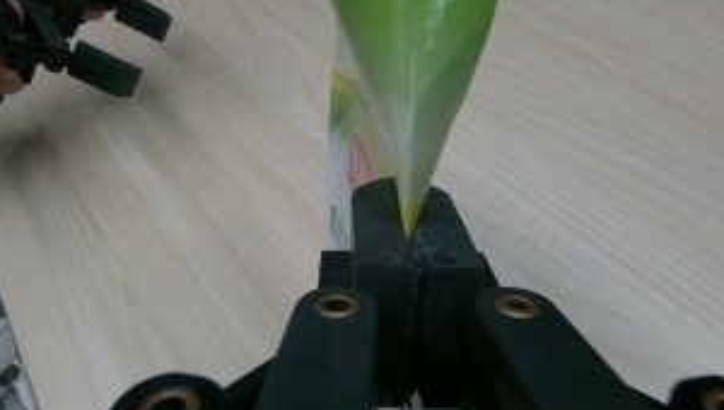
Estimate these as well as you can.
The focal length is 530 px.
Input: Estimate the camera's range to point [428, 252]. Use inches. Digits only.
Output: 3.2
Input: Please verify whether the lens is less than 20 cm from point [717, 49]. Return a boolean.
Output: False
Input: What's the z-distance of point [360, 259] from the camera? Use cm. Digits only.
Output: 8.0
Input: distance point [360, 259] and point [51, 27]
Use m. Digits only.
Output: 0.312
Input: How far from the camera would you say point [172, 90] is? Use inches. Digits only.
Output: 16.6
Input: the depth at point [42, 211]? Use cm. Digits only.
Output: 36.0
